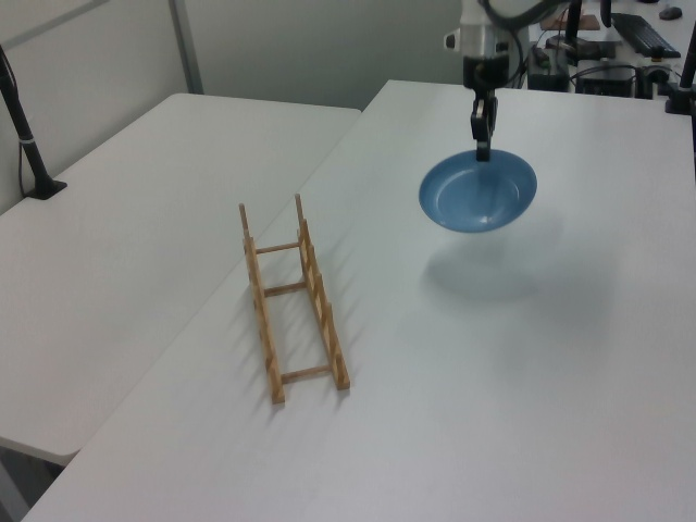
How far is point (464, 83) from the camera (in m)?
1.128
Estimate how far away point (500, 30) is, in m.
1.058
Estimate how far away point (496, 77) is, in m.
1.096
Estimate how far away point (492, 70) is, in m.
1.090
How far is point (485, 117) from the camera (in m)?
1.100
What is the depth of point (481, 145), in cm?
116.9
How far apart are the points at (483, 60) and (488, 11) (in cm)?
16.4
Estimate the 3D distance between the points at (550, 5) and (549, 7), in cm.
0.3
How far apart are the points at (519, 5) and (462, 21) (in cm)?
16.6
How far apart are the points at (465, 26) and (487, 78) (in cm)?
9.1
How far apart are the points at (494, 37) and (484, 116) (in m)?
0.125
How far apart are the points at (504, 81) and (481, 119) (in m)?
0.075
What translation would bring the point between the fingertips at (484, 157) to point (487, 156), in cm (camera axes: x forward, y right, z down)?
-1.2, 0.3, 0.0
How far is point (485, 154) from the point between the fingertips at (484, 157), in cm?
1.9
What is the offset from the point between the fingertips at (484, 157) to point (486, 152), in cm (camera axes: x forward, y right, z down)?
-1.9, 0.0, -0.5
